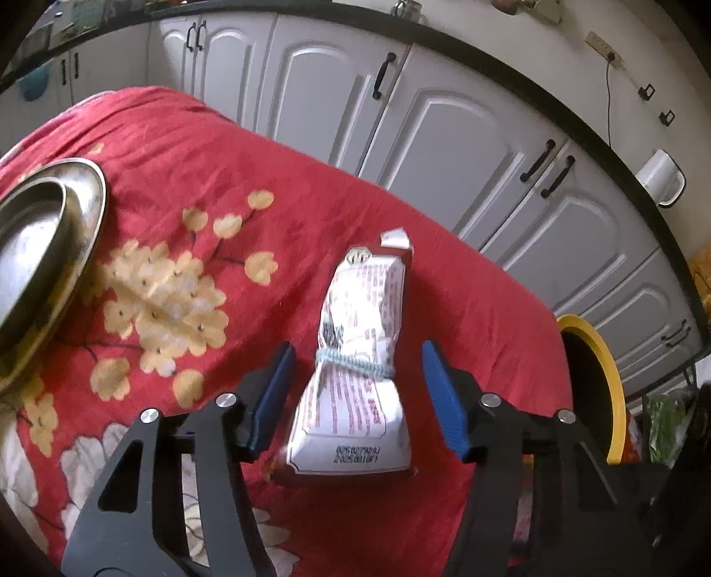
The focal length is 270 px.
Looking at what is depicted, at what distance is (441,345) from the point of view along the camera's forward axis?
14.8 centimetres

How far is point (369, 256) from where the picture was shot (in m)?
0.140

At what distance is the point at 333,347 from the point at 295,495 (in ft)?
0.221

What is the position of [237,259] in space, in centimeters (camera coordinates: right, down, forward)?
(-6.2, -1.2, 13.3)

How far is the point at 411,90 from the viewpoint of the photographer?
0.503 meters

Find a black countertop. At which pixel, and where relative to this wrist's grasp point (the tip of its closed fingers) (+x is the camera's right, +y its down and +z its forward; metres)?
(510,84), offset (0.316, -0.437, 0.249)

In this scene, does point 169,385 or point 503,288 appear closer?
point 169,385

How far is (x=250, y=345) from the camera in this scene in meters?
0.115

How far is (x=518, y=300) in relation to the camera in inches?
7.75

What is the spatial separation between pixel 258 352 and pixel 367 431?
61mm

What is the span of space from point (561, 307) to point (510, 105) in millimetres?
592

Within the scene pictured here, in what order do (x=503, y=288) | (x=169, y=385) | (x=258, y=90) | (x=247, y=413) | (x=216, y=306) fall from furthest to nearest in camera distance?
(x=258, y=90) > (x=503, y=288) > (x=216, y=306) > (x=169, y=385) > (x=247, y=413)

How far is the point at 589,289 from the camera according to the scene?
57.0 centimetres

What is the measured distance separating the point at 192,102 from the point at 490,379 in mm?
395

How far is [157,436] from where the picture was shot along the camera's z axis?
2.05 inches

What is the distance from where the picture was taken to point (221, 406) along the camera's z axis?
0.229 feet

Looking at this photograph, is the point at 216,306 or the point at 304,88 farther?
the point at 304,88

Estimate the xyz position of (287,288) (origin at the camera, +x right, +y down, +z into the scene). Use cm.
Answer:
(-3.4, 0.3, 13.5)
